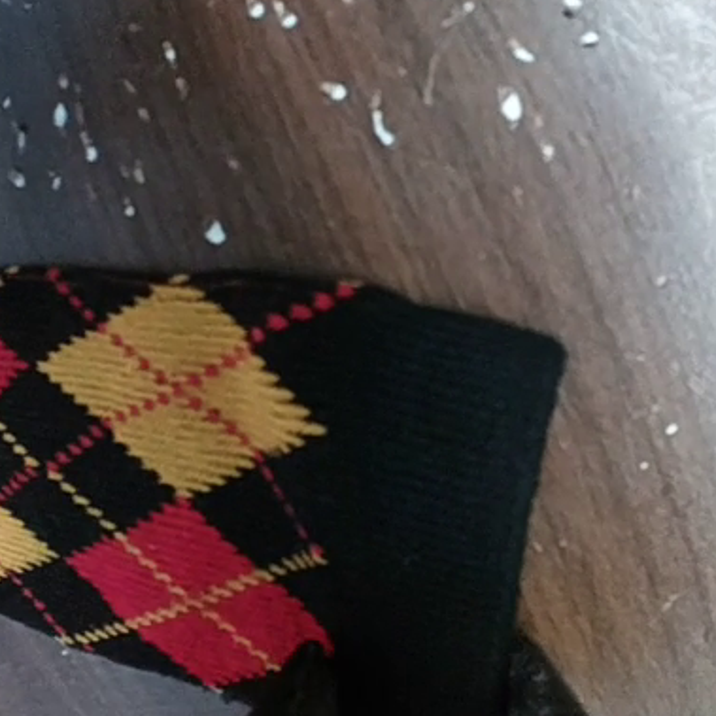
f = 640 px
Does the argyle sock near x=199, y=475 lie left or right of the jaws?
Left.

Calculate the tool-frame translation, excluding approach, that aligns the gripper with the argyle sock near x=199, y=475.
Left: 34 millimeters, up: 29 millimeters.

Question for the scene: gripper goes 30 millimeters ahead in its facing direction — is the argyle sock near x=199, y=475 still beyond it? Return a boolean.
False

